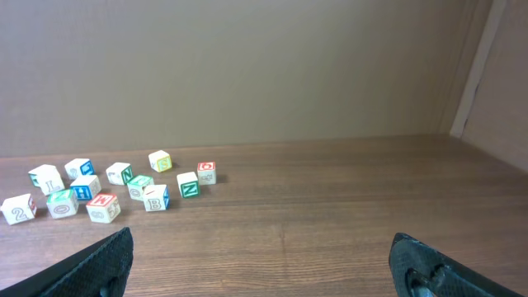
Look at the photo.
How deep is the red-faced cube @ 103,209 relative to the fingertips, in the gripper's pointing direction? Approximately 0.236 metres.
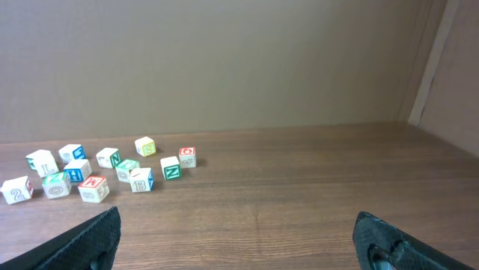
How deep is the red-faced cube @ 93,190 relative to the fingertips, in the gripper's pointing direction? Approximately 0.236 metres.
